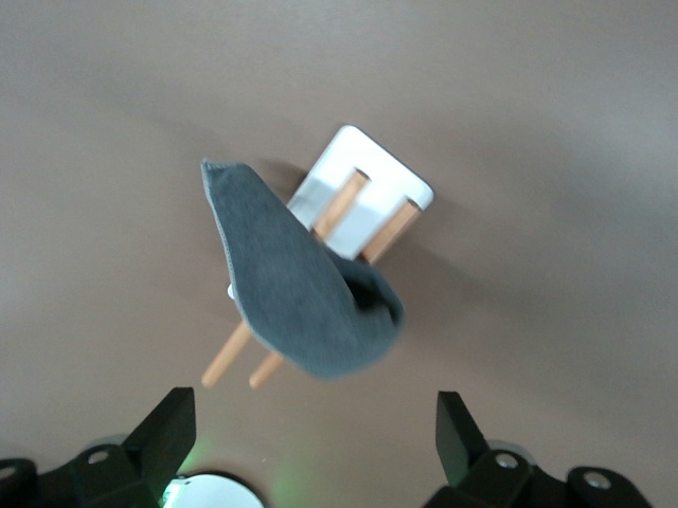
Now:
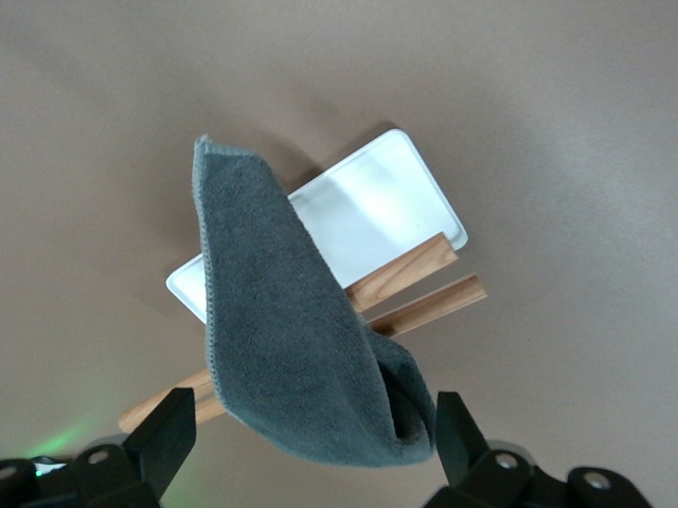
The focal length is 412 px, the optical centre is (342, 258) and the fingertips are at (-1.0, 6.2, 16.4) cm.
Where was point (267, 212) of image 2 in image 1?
[248, 190]
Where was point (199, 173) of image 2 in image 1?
[207, 183]
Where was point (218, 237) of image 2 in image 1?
[224, 216]
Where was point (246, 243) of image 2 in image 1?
[239, 214]
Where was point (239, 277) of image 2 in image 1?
[241, 237]
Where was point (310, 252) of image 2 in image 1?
[276, 205]
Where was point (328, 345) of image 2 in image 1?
[302, 263]
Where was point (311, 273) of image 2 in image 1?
[278, 217]
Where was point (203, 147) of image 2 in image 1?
[206, 166]
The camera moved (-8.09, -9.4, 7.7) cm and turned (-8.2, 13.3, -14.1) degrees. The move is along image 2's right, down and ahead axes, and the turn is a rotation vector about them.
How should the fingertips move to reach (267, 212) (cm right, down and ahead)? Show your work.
Same point in image 1: (248, 190)
Lens distortion: small
Corrected for the turn = (248, 190) rotated by (8.2, -13.3, 14.1) degrees = (165, 83)
Parallax in y = 83 − 212 = -129 px
Pixels from centre = 83 − 258 = -175 px
Depth = (focal length × move down − pixels from centre × move ahead) ÷ parallax = (412 × (-9.4) − (-175) × 7.7) ÷ (-129) = (-3872.8 − (-1347.5)) ÷ (-129) = -2525.3 ÷ (-129) = 19.6 cm
Right of the camera = (x − centre x) × depth ÷ focal length = (267 − 342) × 19.6 ÷ 412 = -3.6 cm
Down from the camera = (y − centre y) × depth ÷ focal length = (212 − 258) × 19.6 ÷ 412 = -2.2 cm
Offset = (right, down, depth) − fingertips = (-3.6, -2.2, 19.6) − (-1.0, 6.2, 16.4) = (-2.6, -8.4, 3.2) cm
Between the fingers? no
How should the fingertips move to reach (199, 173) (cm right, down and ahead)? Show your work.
Same point in image 1: (207, 183)
Lens distortion: small
Corrected for the turn = (207, 183) rotated by (8.2, -13.3, 14.1) degrees = (117, 59)
Parallax in y = 59 − 173 = -114 px
Pixels from centre = 59 − 258 = -199 px
Depth = (focal length × move down − pixels from centre × move ahead) ÷ parallax = (412 × (-9.4) − (-199) × 7.7) ÷ (-114) = (-3872.8 − (-1532.3)) ÷ (-114) = -2340.5 ÷ (-114) = 20.5 cm
Right of the camera = (x − centre x) × depth ÷ focal length = (199 − 342) × 20.5 ÷ 412 = -7.1 cm
Down from the camera = (y − centre y) × depth ÷ focal length = (173 − 258) × 20.5 ÷ 412 = -4.2 cm
Offset = (right, down, depth) − fingertips = (-7.1, -4.2, 20.5) − (-1.0, 6.2, 16.4) = (-6.1, -10.4, 4.1) cm
Between the fingers? no
